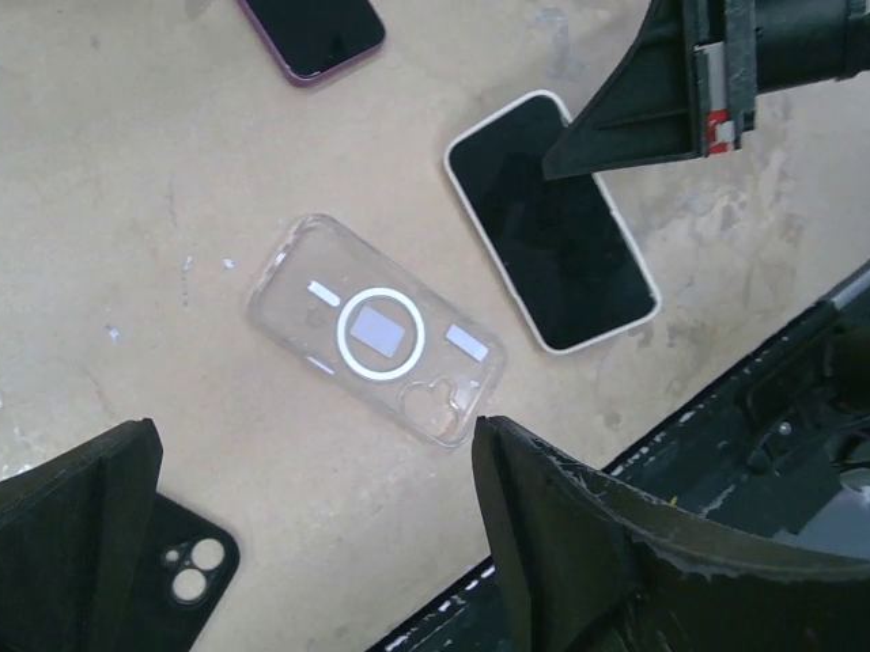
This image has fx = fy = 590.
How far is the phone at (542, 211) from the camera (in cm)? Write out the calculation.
Real size ≈ 16.2 cm
Endpoints: (493, 115), (607, 337)
Size in the image = sqrt((607 - 493)^2 + (337 - 115)^2) = 250 px
Distance = focal length * real size / size in the image = 590 * 16.2 / 250 = 38.2 cm
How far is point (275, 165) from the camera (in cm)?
33.4
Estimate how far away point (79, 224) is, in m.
0.301
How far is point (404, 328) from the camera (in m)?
0.351
